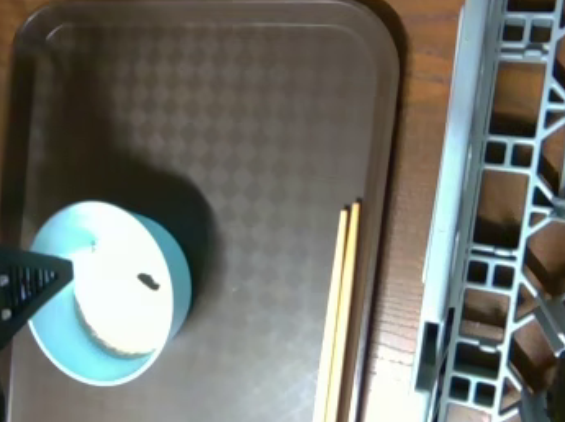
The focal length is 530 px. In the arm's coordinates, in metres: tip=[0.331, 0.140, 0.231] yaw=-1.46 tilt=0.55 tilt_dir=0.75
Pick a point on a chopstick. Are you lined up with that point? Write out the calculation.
Chopstick: pixel (344, 259)
Where the gripper would land: (419, 266)
Error right in the image ≈ -0.045 m
Error up in the image ≈ 0.003 m
Image right, in the arm's axes = (cos(yaw), sin(yaw)) = (cos(-1.46), sin(-1.46)) = (0.111, -0.994)
Image up, in the arm's axes = (-sin(yaw), cos(yaw)) = (0.994, 0.111)
Move = error right * image right + error up * image up = -0.045 * (0.111, -0.994) + 0.003 * (0.994, 0.111) = (-0.002, 0.045) m
New position = tip + move = (0.331, 0.140) + (-0.002, 0.045) = (0.329, 0.185) m
Distance to move = sqrt((-0.002)^2 + 0.045^2) = 0.045 m
Lined up (within 0.02 m)? 0.045 >= 0.02, so no
